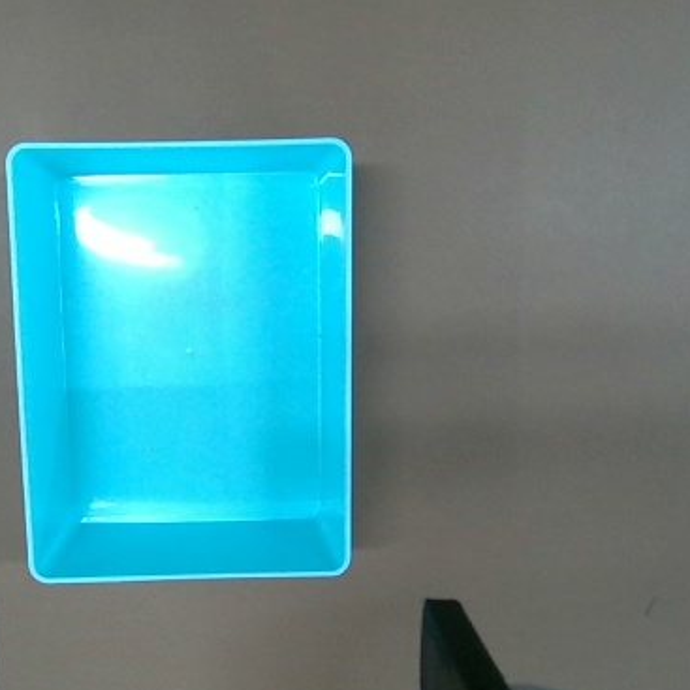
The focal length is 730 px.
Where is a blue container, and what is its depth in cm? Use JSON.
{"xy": [183, 358], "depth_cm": 62.6}
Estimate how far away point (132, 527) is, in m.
0.632
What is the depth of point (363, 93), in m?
0.602
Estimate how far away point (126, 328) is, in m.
0.620
